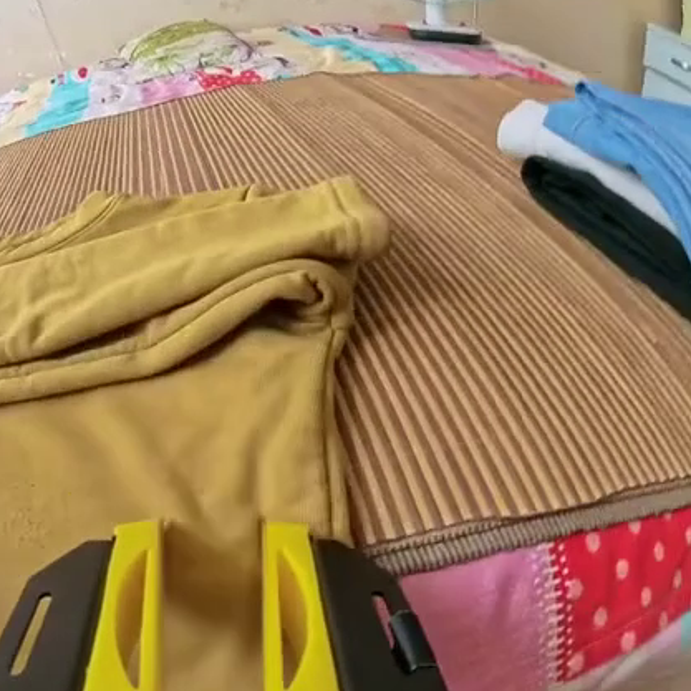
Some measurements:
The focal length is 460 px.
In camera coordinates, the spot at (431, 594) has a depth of 16.3cm.
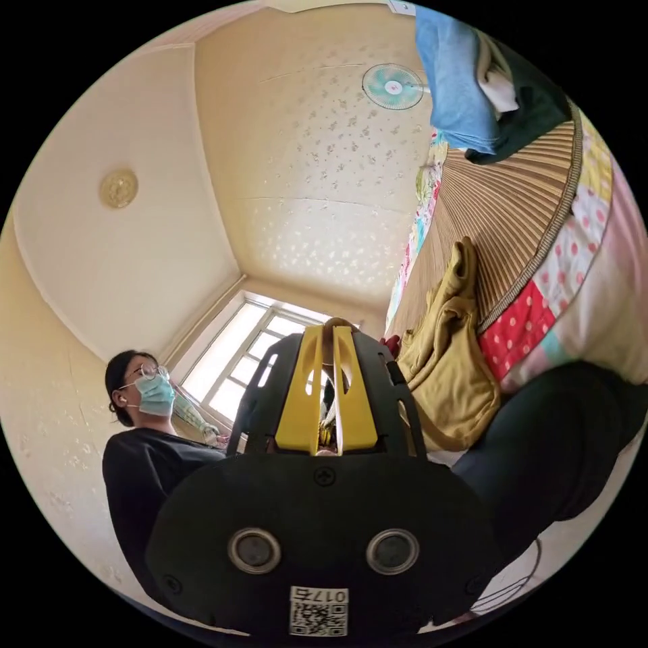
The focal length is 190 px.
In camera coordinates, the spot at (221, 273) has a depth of 265.0cm.
